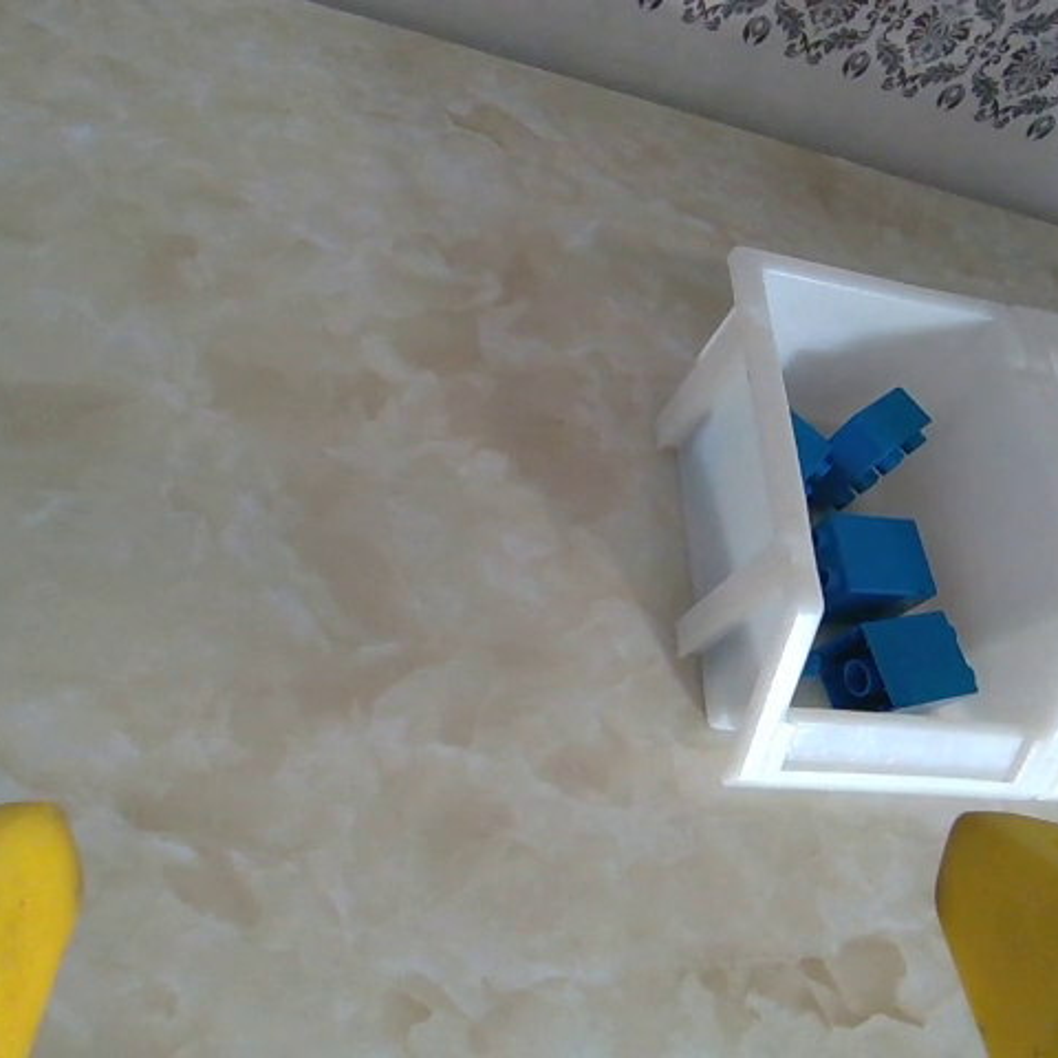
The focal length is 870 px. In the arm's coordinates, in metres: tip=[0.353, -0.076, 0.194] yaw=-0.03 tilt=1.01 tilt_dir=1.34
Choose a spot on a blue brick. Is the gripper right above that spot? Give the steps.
Blue brick: pixel (880, 435)
Going straight down, the gripper lands at: (313, 960)
Offset right in the picture ~ 0.186 m
Offset up in the picture ~ 0.181 m
Picture right, in the arm's axes = (cos(yaw), sin(yaw)) = (cos(-0.03), sin(-0.03)) = (1.000, -0.030)
Picture up, in the arm's axes = (-sin(yaw), cos(yaw)) = (0.030, 1.000)
Move = offset right * picture right + offset up * picture up = 0.186 * (1.000, -0.030) + 0.181 * (0.030, 1.000) = (0.191, 0.175) m
New position = tip + move = (0.353, -0.076) + (0.191, 0.175) = (0.544, 0.099) m
Length of the move = sqrt(0.191**2 + 0.175**2) = 0.259 m
Lined up (within 0.02 m)? 0.259 >= 0.02, so no
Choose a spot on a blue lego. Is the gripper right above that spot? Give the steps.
Blue lego: pixel (876, 574)
Going straight down, the gripper lands at: (313, 960)
Offset right in the picture ~ 0.184 m
Offset up in the picture ~ 0.130 m
Picture right, in the arm's axes = (cos(yaw), sin(yaw)) = (cos(-0.03), sin(-0.03)) = (1.000, -0.030)
Picture up, in the arm's axes = (-sin(yaw), cos(yaw)) = (0.030, 1.000)
Move = offset right * picture right + offset up * picture up = 0.184 * (1.000, -0.030) + 0.130 * (0.030, 1.000) = (0.188, 0.124) m
New position = tip + move = (0.353, -0.076) + (0.188, 0.124) = (0.541, 0.048) m
Length of the move = sqrt(0.188**2 + 0.124**2) = 0.225 m
Lined up (within 0.02 m)? 0.225 >= 0.02, so no
